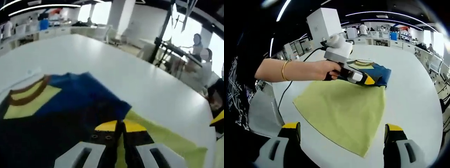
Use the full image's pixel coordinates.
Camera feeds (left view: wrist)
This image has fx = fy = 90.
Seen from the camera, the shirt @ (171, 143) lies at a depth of 110mm.
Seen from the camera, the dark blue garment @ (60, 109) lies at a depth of 133mm.
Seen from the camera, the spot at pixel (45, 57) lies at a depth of 277mm.
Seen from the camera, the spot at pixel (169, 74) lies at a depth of 369mm.
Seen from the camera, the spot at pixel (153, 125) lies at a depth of 139mm.
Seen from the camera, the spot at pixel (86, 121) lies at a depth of 128mm.
